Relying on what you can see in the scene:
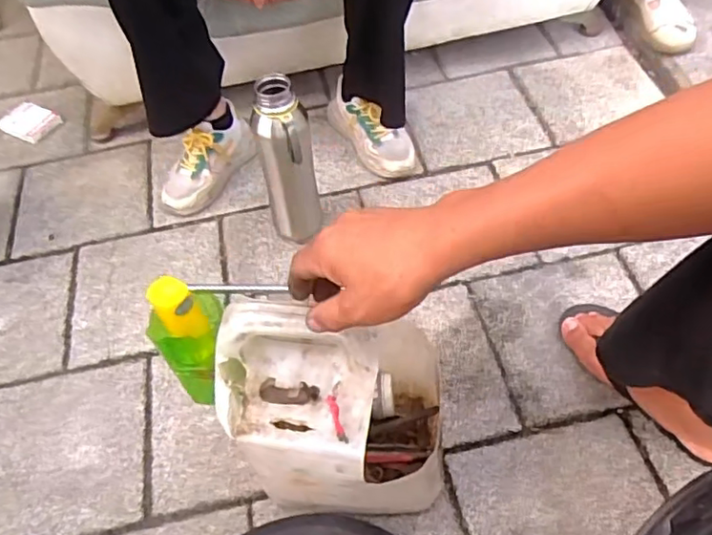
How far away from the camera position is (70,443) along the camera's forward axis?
81.3 cm

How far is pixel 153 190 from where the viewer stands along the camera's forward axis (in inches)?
43.18

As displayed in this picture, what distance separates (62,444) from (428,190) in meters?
0.693

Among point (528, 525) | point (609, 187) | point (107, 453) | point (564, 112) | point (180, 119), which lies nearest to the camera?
point (609, 187)

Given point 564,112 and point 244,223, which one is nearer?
point 244,223

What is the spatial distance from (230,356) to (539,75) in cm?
95.6

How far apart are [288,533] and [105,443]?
1.026 ft

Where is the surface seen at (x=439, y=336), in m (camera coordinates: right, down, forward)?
(0.123, 0.102, 0.884)

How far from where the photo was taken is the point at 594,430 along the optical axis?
0.787 meters

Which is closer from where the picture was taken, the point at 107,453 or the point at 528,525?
the point at 528,525

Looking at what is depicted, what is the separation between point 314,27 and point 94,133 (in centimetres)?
46.6

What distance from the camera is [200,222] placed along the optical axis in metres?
1.037

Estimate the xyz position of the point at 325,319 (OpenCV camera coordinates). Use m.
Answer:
(-0.024, 0.041, 0.472)

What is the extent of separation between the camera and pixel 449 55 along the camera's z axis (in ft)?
4.048

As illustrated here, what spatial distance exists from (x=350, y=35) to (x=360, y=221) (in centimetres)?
65.8

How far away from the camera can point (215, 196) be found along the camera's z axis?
105.0 centimetres

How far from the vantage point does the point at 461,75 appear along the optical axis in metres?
1.249

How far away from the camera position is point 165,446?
80.7 centimetres

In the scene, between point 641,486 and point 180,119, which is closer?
point 641,486

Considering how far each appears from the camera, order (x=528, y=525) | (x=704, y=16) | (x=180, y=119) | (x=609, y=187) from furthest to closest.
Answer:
1. (x=704, y=16)
2. (x=180, y=119)
3. (x=528, y=525)
4. (x=609, y=187)

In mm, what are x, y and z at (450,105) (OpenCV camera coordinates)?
(188, -320, 1190)

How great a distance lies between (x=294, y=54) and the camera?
3.680 feet

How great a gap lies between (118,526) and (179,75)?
655 mm
